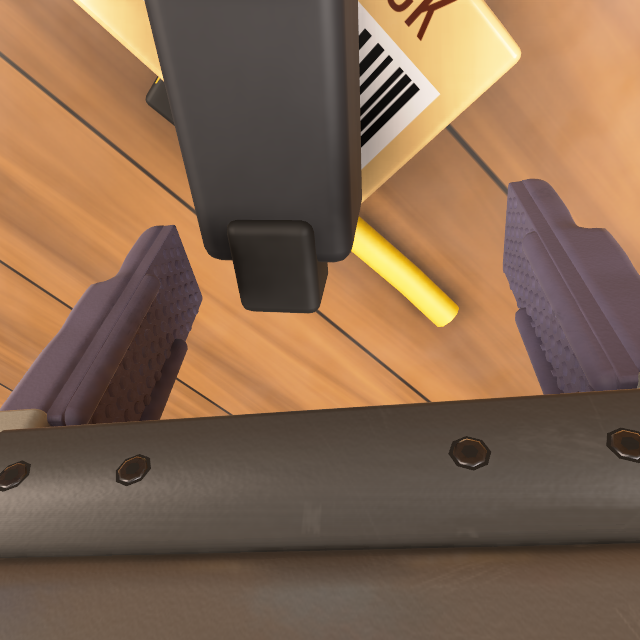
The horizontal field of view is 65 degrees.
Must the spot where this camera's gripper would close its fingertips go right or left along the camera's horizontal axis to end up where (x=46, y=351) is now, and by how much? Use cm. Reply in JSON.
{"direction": "left", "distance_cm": 6.5}

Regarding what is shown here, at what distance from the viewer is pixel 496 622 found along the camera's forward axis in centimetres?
4.5

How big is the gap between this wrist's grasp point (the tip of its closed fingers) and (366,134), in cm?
5.1

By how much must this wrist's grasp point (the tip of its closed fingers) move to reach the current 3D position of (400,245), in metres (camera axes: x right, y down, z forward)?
(0.035, -0.016, 0.108)

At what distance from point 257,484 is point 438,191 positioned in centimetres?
20.5

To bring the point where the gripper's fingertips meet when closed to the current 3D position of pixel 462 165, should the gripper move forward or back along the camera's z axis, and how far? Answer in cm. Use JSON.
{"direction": "forward", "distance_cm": 7.8}

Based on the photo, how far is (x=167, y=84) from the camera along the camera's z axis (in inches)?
5.29

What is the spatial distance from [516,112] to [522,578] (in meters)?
0.209

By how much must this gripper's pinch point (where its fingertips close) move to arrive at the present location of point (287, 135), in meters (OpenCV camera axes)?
(-0.015, -0.028, -0.015)

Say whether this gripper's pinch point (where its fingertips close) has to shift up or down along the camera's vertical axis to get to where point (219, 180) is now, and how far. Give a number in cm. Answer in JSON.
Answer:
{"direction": "up", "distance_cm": 1.9}

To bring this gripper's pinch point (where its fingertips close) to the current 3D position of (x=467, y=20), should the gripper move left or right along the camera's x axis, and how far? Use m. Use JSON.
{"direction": "right", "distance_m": 0.038}

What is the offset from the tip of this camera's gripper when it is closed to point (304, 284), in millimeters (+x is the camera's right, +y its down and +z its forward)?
(-11, 11, 10)

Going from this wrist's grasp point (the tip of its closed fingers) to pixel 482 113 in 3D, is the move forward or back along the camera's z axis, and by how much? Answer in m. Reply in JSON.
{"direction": "forward", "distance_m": 0.063}

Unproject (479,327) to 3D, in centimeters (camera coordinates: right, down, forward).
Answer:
(9.0, 0.4, 28.5)

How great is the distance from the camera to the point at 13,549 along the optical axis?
60mm

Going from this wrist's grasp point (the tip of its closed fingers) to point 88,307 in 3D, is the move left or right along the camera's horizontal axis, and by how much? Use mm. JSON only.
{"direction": "left", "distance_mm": 61}

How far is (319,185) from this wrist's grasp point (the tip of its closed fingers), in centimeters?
1.9

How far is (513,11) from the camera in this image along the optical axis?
0.624ft

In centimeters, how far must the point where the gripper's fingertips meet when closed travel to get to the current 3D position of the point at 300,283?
1.9
